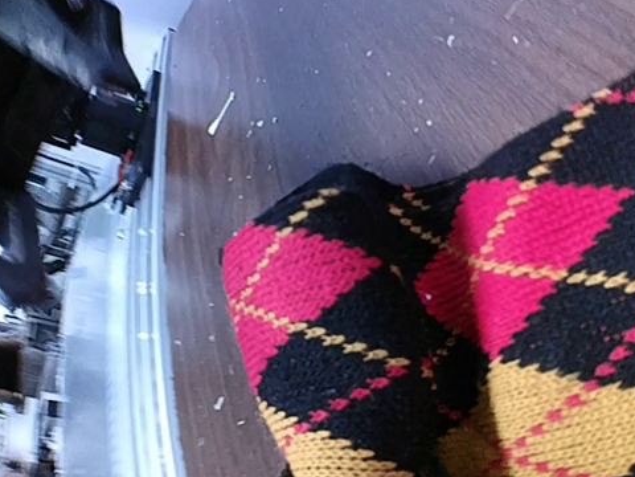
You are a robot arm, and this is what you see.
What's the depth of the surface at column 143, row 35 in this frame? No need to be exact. It's 0.59 m away.
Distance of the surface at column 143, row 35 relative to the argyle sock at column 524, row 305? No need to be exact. My estimate is 0.68 m.
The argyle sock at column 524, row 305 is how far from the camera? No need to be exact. The depth is 0.07 m.
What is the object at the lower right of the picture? A patterned knit item, likely a sock.
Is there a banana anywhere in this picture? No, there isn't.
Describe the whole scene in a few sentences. A knitted item with a black, red and yellow diamond pattern lies on a dark brown wood-grain surface scattered with small pale specks. Along the left, beyond a pale metallic strip, are blurry dark equipment and cables.
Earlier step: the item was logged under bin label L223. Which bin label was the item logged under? The item was logged under bin label L223.
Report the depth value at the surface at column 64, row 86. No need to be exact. I'd say 0.14 m.
